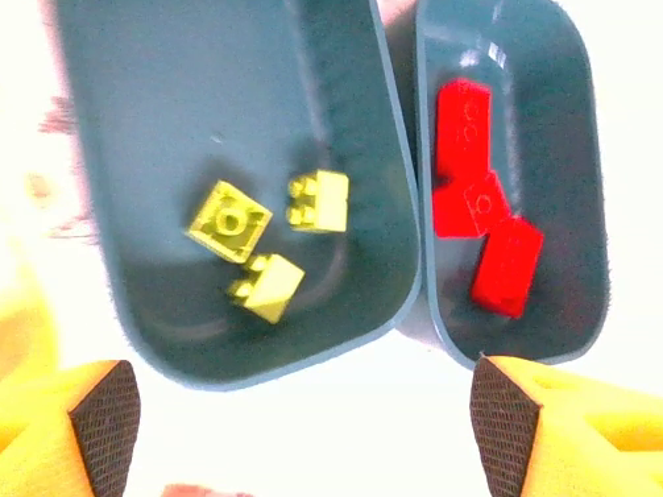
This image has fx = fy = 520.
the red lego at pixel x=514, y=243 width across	3.9 centimeters
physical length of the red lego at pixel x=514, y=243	6.9 centimeters
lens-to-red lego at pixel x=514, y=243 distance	36.2 centimeters
